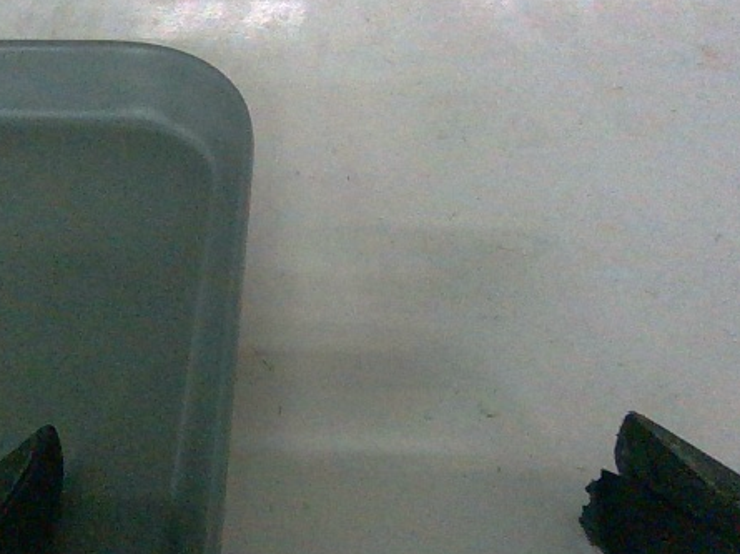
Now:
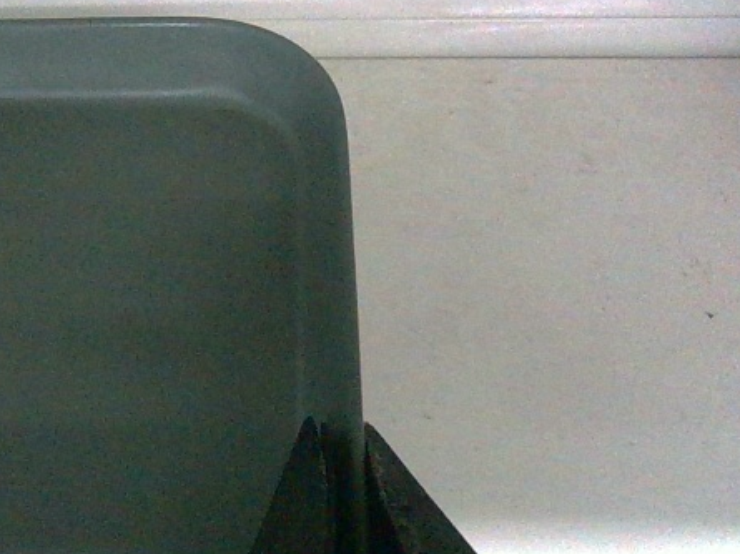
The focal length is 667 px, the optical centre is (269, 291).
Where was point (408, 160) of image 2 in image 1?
[437, 50]
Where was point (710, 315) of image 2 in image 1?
out of view
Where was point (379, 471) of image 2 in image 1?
on the gripper
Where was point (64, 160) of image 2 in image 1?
out of view
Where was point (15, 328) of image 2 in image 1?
out of view
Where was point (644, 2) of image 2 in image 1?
out of view
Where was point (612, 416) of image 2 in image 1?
out of view
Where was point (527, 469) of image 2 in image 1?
hidden
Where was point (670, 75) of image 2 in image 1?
out of view
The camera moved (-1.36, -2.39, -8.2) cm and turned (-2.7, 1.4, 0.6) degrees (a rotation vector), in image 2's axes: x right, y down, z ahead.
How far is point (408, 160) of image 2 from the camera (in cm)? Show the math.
Same point in image 1: (437, 50)
Lens distortion: small
With the camera's turn undone = (437, 50) rotated by (2.7, -1.4, -0.6) degrees = (420, 14)
Shift in y = 14 - 160 = -146 px
Pixels from centre = 14 - 291 = -277 px
Depth = (focal length · move down - pixels from centre · move ahead) / shift = (667 · (-2.39) - (-277) · (-8.2)) / (-146) = (-1594.13 - 2271.4) / (-146) = -3865.53 / (-146) = 26.5 cm
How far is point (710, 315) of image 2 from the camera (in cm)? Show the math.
Same point in image 1: out of view, so can't triangulate
Depth ≈ 22.0 cm
